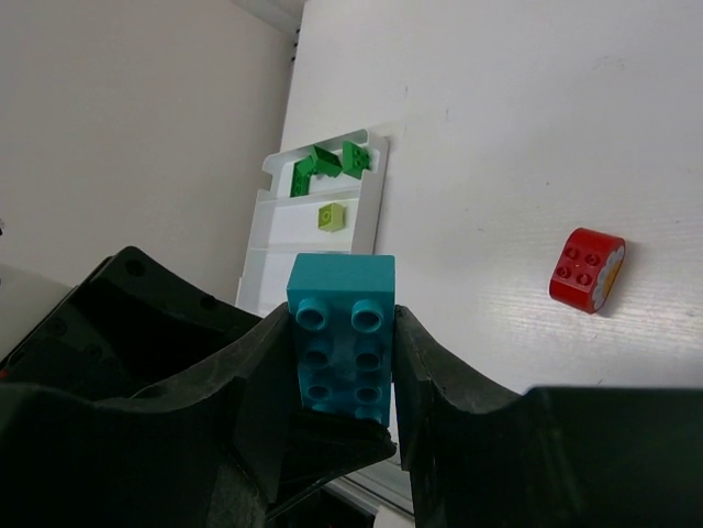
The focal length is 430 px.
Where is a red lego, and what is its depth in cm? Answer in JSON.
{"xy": [591, 257], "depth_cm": 32.4}
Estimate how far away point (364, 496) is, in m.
0.498
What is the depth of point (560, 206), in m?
0.386
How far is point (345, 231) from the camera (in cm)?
59.5
